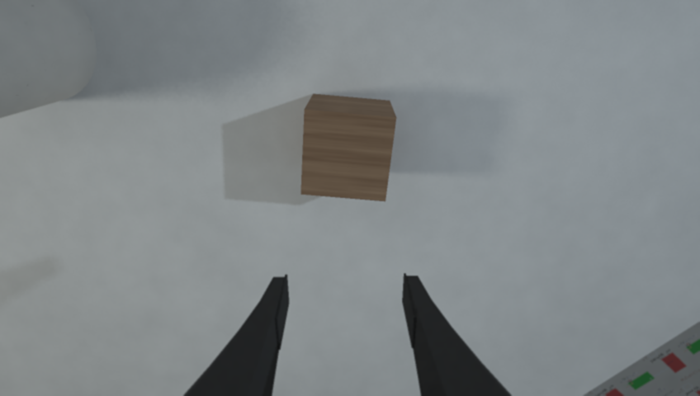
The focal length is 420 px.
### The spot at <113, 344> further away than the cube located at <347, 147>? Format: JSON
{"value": true}

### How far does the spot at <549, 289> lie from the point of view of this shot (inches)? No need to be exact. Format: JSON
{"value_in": 12}

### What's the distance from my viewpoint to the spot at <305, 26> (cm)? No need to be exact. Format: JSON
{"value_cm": 24}

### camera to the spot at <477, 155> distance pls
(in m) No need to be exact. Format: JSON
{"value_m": 0.27}

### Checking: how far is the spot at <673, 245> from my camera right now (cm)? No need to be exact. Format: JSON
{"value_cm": 30}

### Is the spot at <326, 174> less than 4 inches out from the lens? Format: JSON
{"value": false}

